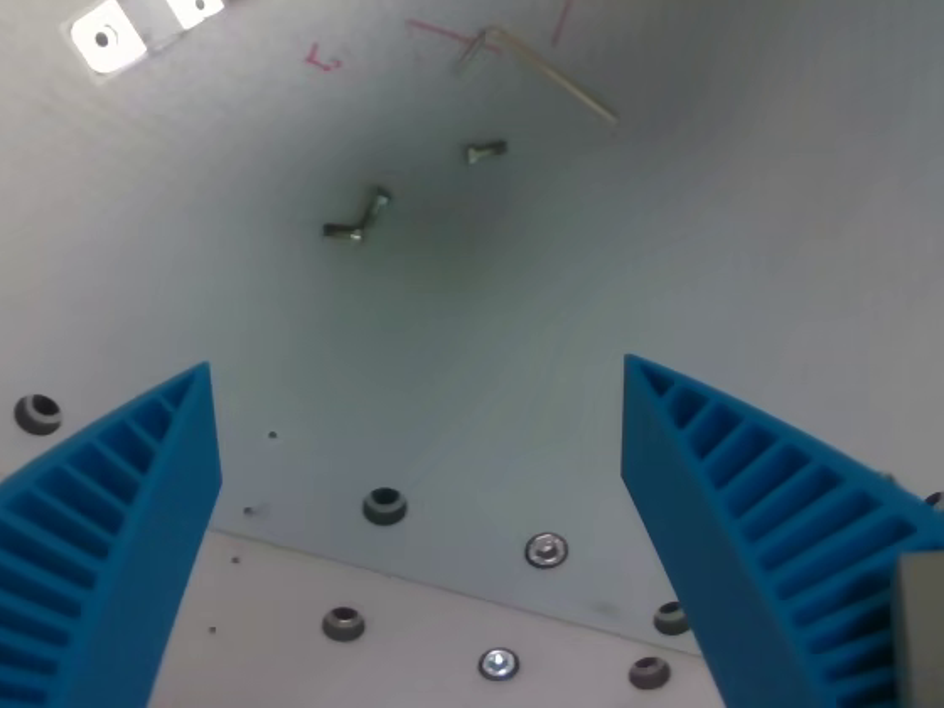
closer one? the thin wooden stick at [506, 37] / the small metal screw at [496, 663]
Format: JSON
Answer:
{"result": "thin wooden stick"}
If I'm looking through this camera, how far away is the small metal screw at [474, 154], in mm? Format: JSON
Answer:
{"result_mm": 357}
